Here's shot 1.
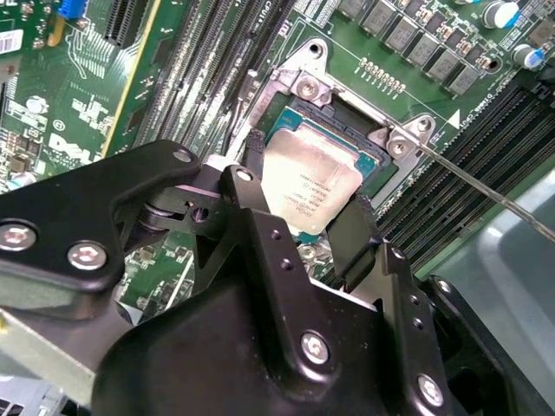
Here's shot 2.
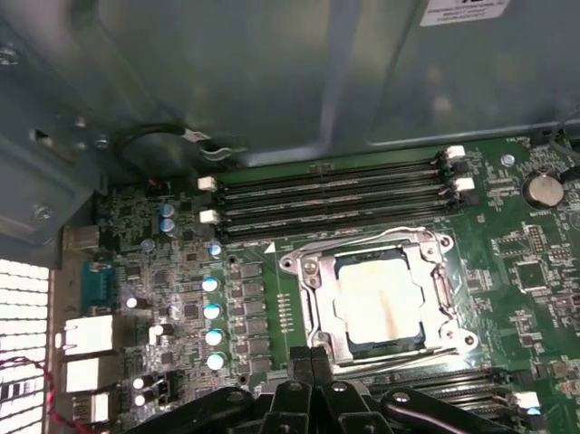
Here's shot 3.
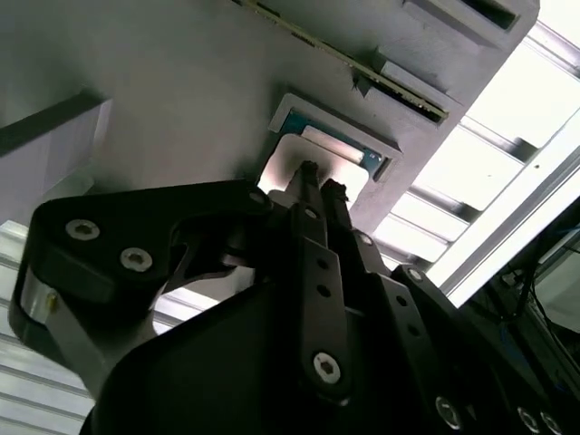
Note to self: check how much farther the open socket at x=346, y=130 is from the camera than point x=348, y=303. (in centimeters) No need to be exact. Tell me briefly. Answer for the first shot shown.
6 cm behind.
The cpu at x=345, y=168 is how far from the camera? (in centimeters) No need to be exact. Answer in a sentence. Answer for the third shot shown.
It's roughly 16 cm from the lens.
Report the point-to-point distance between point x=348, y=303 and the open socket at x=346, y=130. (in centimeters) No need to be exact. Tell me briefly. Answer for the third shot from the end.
About 8 cm, straight-line.
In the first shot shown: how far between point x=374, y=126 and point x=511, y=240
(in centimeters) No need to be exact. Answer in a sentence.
I'd say 9 cm.
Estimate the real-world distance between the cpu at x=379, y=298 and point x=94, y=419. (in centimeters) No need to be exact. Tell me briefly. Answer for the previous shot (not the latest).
~16 cm
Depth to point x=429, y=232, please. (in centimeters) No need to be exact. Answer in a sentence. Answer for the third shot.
Point x=429, y=232 sits about 20 cm away.
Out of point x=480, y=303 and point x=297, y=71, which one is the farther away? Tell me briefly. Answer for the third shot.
Point x=480, y=303, by depth.
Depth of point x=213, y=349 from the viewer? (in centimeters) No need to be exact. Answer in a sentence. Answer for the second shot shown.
I'd say 20 cm.
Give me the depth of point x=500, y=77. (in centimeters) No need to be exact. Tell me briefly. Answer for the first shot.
13 cm from the camera.
